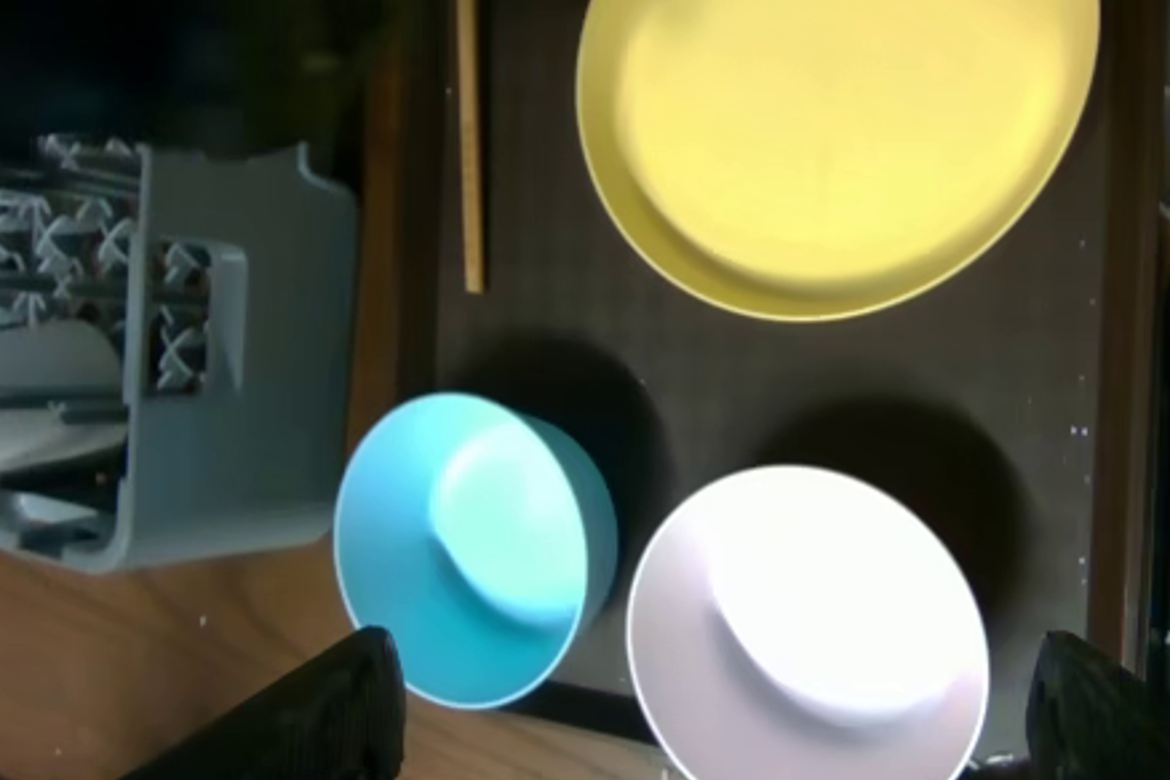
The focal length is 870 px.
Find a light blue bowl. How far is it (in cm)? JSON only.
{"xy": [474, 516], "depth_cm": 38.0}
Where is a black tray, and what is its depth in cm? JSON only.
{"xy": [930, 396], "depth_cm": 30.6}
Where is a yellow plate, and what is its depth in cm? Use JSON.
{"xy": [834, 62], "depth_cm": 31.7}
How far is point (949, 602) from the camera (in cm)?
28.9
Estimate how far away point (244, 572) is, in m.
0.444
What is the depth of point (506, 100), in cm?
37.5
